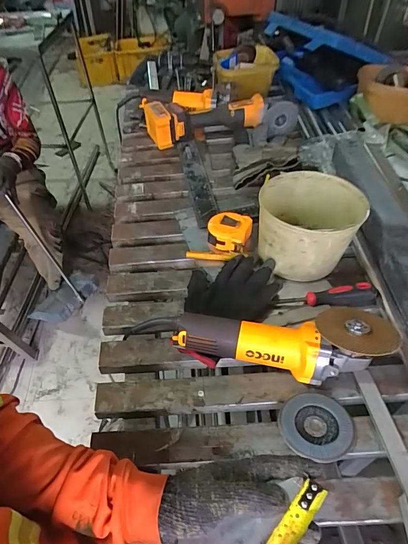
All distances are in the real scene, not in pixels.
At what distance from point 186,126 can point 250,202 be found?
0.344 m

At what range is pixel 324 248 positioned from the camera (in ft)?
1.913

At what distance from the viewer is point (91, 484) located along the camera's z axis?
11.95 inches

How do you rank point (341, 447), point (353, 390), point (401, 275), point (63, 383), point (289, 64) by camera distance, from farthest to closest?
point (63, 383) → point (289, 64) → point (401, 275) → point (353, 390) → point (341, 447)

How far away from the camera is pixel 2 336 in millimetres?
1373

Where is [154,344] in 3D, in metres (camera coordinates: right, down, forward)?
(-0.082, 0.119, 0.560)

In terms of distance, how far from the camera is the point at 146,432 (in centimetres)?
45.2

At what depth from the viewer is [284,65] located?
125.1cm

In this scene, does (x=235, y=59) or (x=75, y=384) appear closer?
(x=235, y=59)

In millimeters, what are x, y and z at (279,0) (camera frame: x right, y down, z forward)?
(342, -1261, 2008)

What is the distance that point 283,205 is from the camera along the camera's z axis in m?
0.688

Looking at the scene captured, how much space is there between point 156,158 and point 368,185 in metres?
0.518

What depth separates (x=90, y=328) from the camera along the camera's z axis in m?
1.676

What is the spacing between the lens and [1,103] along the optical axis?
1.371 meters

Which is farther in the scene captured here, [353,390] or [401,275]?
[401,275]

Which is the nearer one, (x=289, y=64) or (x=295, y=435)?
(x=295, y=435)

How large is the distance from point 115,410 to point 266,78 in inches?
41.12

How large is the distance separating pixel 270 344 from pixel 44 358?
4.461ft

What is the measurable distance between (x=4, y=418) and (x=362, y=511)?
416 mm

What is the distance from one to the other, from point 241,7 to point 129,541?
7.120 feet

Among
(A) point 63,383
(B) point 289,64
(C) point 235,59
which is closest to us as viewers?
(C) point 235,59

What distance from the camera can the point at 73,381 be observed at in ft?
4.824

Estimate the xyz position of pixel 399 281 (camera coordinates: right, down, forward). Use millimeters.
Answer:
(287, 21, 566)
